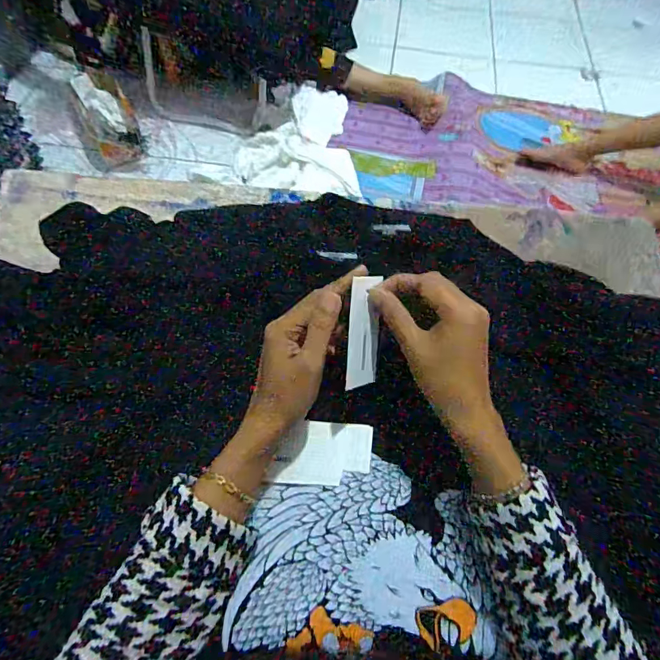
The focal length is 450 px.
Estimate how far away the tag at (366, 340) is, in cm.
35.9
